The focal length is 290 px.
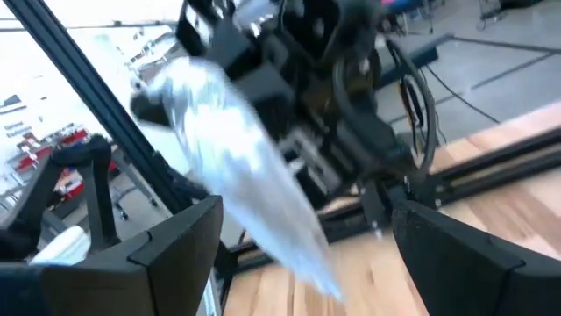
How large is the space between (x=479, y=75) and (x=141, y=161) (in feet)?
10.319

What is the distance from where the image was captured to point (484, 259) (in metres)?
0.063

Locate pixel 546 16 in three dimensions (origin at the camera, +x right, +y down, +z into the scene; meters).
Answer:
(2.841, -1.522, 3.018)

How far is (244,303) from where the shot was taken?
507mm

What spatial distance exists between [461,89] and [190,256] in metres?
3.104

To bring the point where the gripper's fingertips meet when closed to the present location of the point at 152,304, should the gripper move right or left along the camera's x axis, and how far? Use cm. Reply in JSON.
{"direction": "left", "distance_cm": 3.8}

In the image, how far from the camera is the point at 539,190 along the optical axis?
41.5 cm

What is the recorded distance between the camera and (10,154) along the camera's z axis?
383.2cm

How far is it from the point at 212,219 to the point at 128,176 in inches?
166.23

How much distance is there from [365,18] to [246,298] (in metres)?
0.500

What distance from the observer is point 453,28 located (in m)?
4.167

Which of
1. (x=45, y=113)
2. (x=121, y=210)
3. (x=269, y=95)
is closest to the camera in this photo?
(x=269, y=95)

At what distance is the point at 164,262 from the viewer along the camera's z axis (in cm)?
6.5

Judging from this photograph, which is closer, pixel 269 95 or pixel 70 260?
pixel 269 95

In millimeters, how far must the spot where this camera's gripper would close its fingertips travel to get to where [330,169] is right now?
68

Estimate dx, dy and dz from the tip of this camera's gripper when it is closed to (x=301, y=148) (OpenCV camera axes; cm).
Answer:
(0.3, -2.5, 7.5)

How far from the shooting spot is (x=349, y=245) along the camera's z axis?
505mm

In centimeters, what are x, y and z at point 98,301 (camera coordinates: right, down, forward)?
(-2.9, 2.3, 4.5)

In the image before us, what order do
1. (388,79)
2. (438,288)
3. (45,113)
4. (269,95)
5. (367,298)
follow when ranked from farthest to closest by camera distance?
(45,113), (388,79), (367,298), (269,95), (438,288)

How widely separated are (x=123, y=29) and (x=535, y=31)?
194.52 inches

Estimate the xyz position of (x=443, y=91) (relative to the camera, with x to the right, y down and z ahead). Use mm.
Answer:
(1571, -645, 2710)

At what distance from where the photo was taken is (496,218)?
0.409 metres

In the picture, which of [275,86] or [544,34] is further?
[544,34]

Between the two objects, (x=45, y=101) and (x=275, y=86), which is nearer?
(x=275, y=86)

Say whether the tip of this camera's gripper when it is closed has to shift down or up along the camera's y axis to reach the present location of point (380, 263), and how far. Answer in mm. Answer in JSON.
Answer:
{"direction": "down", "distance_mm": 145}

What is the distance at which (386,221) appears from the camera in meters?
0.483

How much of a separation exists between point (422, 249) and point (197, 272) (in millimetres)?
68
